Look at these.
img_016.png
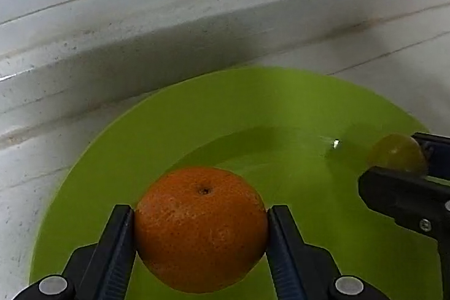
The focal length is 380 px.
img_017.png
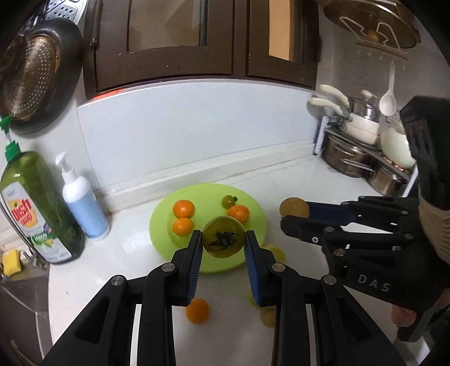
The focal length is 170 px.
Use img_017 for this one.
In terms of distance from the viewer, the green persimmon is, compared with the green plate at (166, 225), closer.
